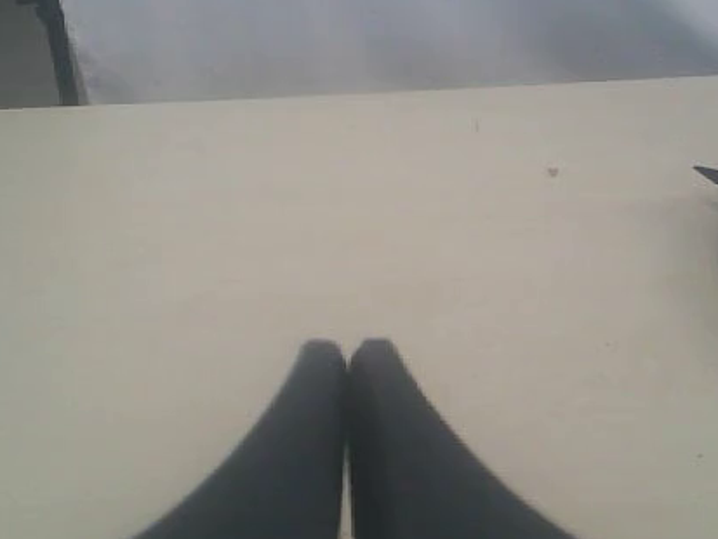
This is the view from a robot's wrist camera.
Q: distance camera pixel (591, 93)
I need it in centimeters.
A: approx. 73.1 centimeters
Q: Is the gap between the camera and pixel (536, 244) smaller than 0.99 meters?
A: yes
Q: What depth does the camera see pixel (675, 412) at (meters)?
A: approx. 0.411 meters
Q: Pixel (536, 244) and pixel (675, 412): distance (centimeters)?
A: approx. 14.9 centimeters
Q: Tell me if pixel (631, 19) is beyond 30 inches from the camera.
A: yes
